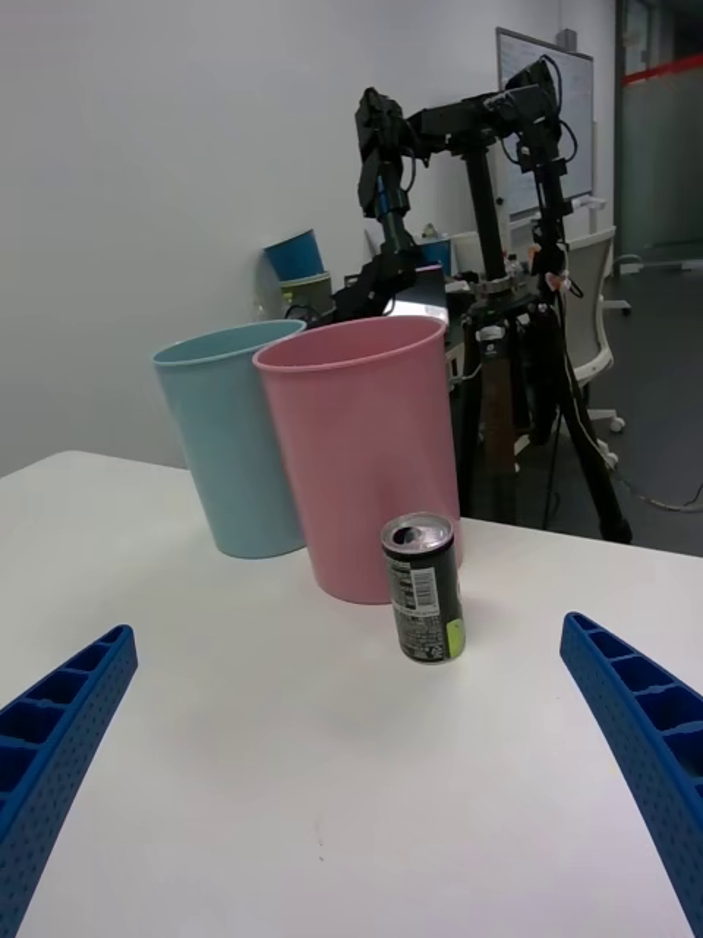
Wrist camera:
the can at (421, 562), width Approx. 0.047m.
